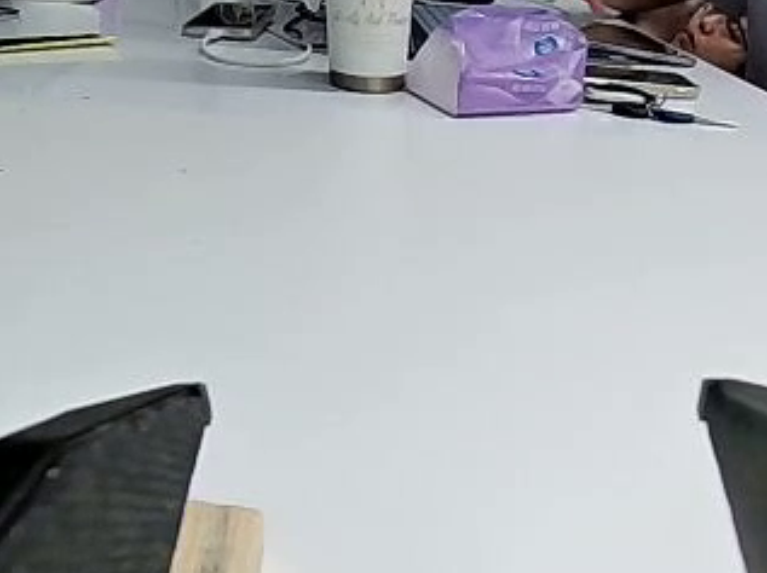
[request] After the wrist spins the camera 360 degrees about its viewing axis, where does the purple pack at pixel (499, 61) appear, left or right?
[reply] Right
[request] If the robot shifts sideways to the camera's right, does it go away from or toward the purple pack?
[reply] Toward
